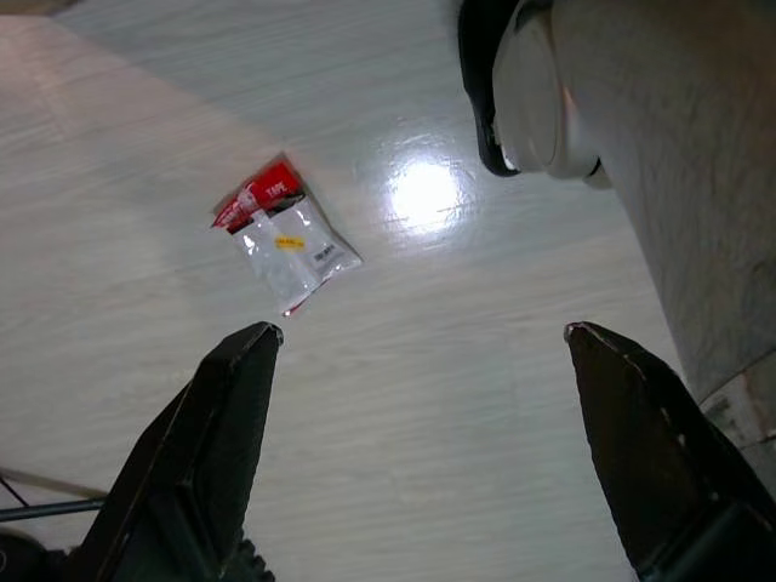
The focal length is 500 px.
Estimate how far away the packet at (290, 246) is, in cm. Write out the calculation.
Actual span ~ 15.9 cm
Opposite edges: (243, 182), (320, 286)
Apparent span = sqrt((320 - 243)**2 + (286 - 182)**2) = 129 px
Distance = focal length * actual span / apparent span = 500 * 15.9 / 129 = 61.6 cm
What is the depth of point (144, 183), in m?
0.574
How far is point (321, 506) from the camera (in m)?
0.830
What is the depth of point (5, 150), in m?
0.545
